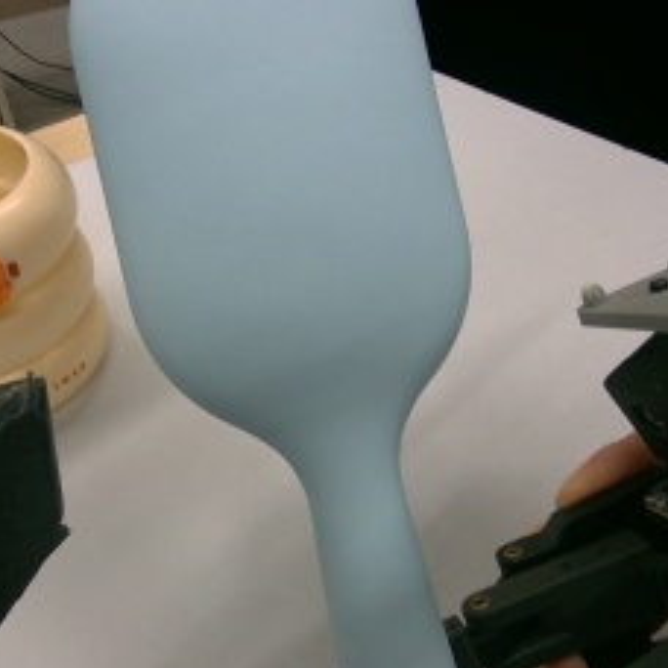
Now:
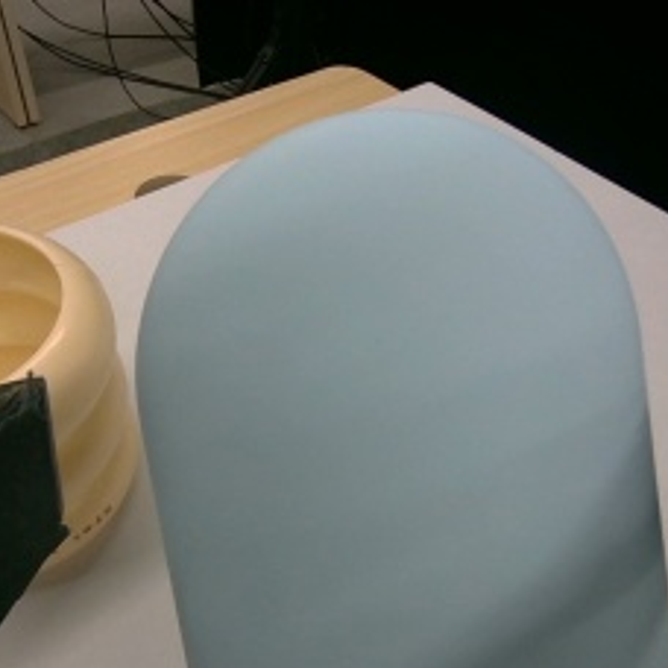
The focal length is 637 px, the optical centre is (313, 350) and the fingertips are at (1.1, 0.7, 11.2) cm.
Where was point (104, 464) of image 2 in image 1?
[74, 319]
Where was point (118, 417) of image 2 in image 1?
[85, 279]
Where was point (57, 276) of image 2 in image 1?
[25, 155]
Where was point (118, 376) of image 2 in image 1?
[82, 243]
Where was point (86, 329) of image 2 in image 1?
[49, 188]
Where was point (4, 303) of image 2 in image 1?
out of view
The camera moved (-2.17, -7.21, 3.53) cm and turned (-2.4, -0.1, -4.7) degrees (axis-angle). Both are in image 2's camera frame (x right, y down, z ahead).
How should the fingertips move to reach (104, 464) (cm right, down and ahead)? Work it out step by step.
In image 1: (74, 319)
Lens distortion: small
With the camera's turn undone = (74, 319) rotated by (2.4, 0.1, 4.7) degrees = (79, 273)
Shift in y = 273 − 464 = -191 px
Pixels from centre = 273 − 350 = -77 px
Depth = (focal length × move down − pixels from centre × move ahead) ÷ shift = (637 × (-7.21) − (-77) × 3.53) ÷ (-191) = (-4592.77 − (-271.81)) ÷ (-191) = -4320.96 ÷ (-191) = 22.6 cm
Right of the camera = (x − centre x) × depth ÷ focal length = (104 − 313) × 22.6 ÷ 637 = -7.4 cm
Down from the camera = (y − centre y) × depth ÷ focal length = (464 − 350) × 22.6 ÷ 637 = 4.0 cm
From the fingertips = (right, down, depth) − fingertips = (-7.4, 4.0, 22.6) − (1.1, 0.7, 11.2) = (-8.5, 3.3, 11.4) cm
Between the fingers? no
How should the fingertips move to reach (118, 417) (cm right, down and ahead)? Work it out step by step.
In image 1: (85, 279)
Lens distortion: small
With the camera's turn undone = (85, 279) rotated by (2.4, 0.1, 4.7) degrees = (93, 233)
Shift in y = 233 − 417 = -184 px
Pixels from centre = 233 − 350 = -117 px
Depth = (focal length × move down − pixels from centre × move ahead) ÷ shift = (637 × (-7.21) − (-117) × 3.53) ÷ (-184) = (-4592.77 − (-413.01)) ÷ (-184) = -4179.76 ÷ (-184) = 22.7 cm
Right of the camera = (x − centre x) × depth ÷ focal length = (118 − 313) × 22.7 ÷ 637 = -6.9 cm
Down from the camera = (y − centre y) × depth ÷ focal length = (417 − 350) × 22.7 ÷ 637 = 2.4 cm
From the fingertips = (right, down, depth) − fingertips = (-6.9, 2.4, 22.7) − (1.1, 0.7, 11.2) = (-8.0, 1.7, 11.5) cm
Between the fingers? no
